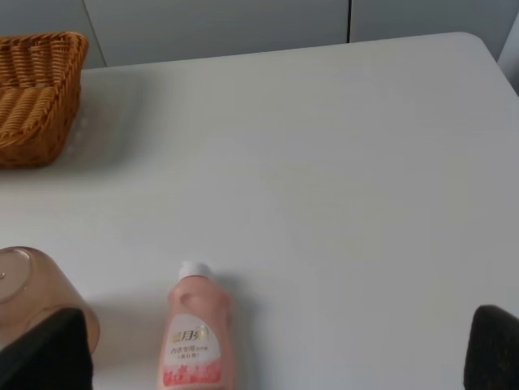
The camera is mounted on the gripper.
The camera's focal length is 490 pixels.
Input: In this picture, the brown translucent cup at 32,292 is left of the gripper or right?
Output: Left
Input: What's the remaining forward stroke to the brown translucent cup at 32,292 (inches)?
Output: Approx. 7.3 in
